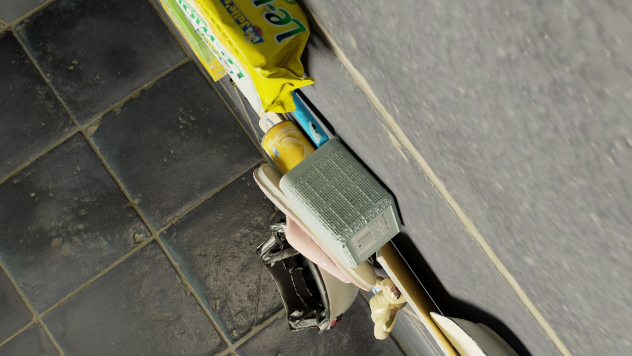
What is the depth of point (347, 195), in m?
0.478
